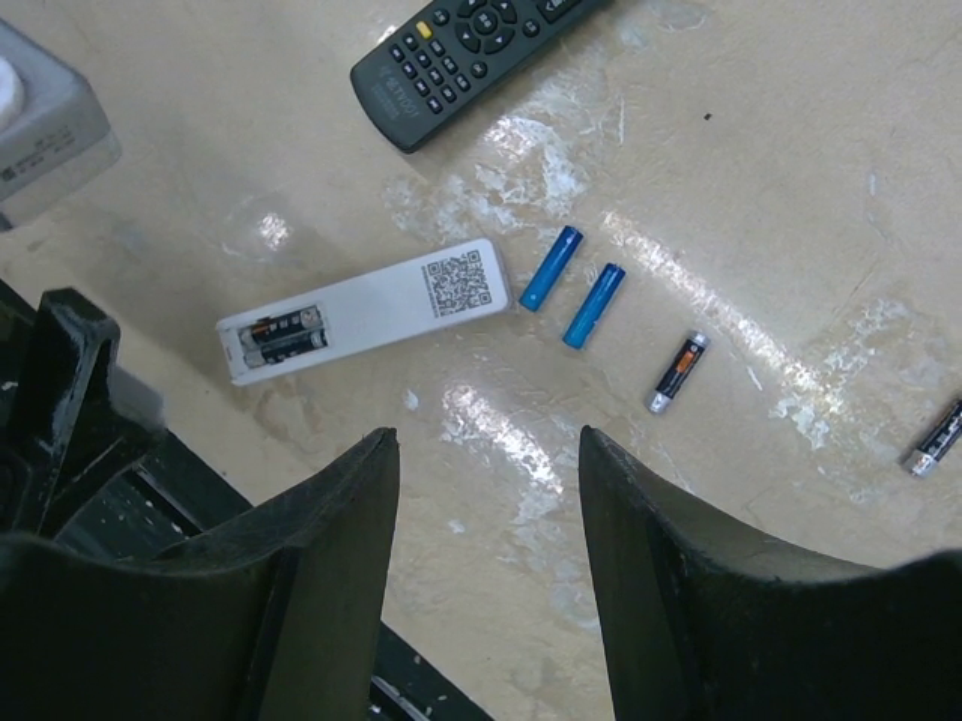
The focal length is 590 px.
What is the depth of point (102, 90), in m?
0.316
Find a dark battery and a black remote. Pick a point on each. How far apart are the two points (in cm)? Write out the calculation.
Dark battery: pixel (689, 353), depth ≈ 27.1 cm
Black remote: pixel (459, 45), depth ≈ 26.1 cm
Difference in the image plane ≈ 17.2 cm
Depth difference = 27.1 - 26.1 = 1.0 cm
Total distance = √(difference in the image plane² + depth difference²) = √(17.2² + 1.0²) = 17.2 cm
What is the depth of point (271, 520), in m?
0.086
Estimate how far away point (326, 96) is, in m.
0.296
